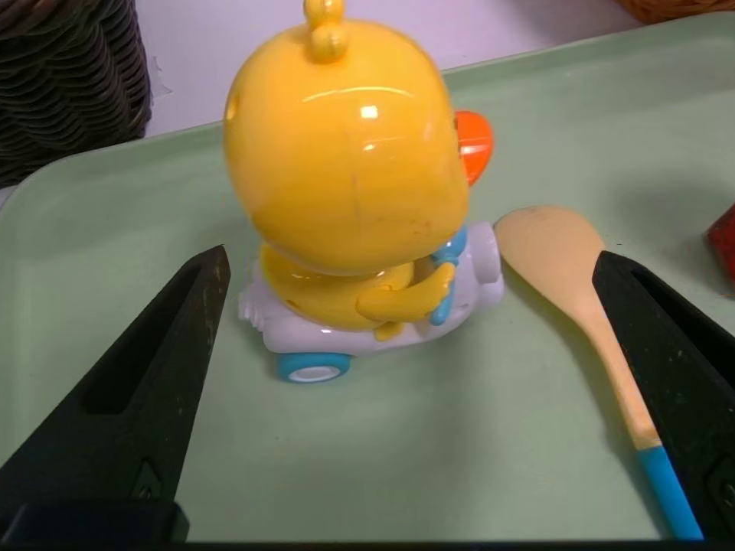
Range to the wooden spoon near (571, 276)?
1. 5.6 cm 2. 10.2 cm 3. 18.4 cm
3
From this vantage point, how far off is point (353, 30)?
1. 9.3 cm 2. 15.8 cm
1
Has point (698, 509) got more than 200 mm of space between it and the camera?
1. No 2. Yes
1
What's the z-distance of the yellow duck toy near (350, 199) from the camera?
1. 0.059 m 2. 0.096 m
2
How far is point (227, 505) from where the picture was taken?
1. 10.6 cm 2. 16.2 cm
2
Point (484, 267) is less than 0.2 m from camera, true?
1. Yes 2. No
1
